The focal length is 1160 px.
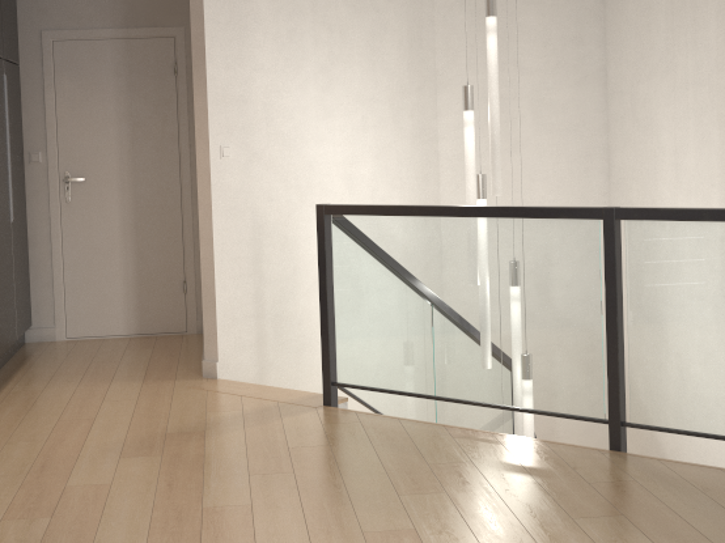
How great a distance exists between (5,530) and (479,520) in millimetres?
1645

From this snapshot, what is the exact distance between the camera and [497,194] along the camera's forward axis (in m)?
6.32

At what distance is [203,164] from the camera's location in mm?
6438

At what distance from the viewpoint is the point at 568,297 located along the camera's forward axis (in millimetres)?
4944

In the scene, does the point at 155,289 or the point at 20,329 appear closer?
the point at 20,329

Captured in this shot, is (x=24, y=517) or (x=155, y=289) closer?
(x=24, y=517)

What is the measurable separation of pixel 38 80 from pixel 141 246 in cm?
134

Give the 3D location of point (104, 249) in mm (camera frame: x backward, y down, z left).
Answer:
(-7957, -153, 1785)

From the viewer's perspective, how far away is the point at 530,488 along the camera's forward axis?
4.40m

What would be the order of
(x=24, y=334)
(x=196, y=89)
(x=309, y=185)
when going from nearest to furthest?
(x=196, y=89) → (x=309, y=185) → (x=24, y=334)

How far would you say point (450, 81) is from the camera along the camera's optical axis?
813 centimetres

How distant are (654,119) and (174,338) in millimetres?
3490

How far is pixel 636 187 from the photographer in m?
7.81

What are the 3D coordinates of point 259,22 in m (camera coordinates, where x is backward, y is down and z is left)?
(-6.67, -1.45, 0.60)

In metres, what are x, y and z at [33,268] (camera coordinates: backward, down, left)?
(-7.91, -0.02, 2.26)

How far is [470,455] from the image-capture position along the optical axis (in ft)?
15.9

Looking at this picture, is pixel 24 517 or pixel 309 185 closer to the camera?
pixel 24 517

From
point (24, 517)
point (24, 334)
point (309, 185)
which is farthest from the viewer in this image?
point (24, 334)

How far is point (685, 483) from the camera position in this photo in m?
4.42

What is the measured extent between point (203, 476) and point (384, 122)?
3577 millimetres

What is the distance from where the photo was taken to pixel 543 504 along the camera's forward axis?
4217 millimetres

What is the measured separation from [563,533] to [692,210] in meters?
1.41

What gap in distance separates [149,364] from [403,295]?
7.21 ft
